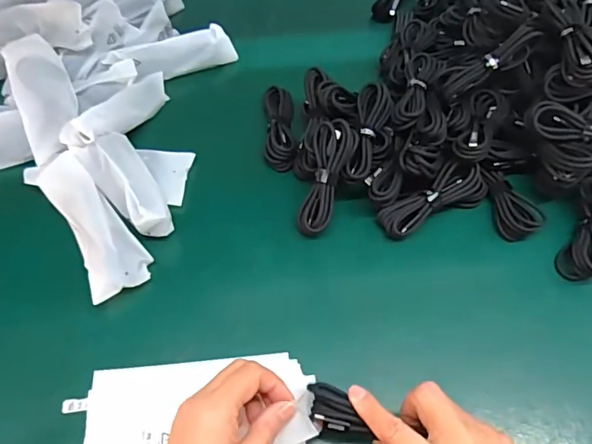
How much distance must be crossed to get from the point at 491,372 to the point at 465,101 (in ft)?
0.902

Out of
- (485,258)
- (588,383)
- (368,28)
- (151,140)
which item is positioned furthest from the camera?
(368,28)

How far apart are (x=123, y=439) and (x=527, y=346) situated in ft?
1.133

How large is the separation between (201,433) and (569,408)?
300mm

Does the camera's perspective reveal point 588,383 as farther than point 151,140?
No

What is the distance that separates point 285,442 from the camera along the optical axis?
34.0 centimetres

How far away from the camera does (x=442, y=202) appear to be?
18.11 inches

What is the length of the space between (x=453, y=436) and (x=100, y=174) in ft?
1.232

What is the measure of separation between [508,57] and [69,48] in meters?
0.473

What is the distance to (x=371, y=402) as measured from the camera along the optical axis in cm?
33.1

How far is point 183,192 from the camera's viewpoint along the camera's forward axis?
483 mm

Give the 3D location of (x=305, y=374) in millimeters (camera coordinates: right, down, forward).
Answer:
(8, 126, 388)

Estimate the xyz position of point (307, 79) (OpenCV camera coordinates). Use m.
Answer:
(0.012, -0.150, 0.500)

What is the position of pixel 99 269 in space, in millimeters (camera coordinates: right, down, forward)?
(-172, 41, 414)

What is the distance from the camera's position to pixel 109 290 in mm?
406

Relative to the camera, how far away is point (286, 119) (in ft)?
1.769

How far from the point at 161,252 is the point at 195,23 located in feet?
1.111

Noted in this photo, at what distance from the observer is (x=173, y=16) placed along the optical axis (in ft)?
2.076

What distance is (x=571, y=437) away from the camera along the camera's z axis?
1.232 feet

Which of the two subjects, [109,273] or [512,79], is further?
[512,79]

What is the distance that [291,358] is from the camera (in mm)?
402

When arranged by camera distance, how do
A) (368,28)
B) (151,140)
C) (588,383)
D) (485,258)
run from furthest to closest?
(368,28), (151,140), (485,258), (588,383)

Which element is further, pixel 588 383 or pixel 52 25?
pixel 52 25
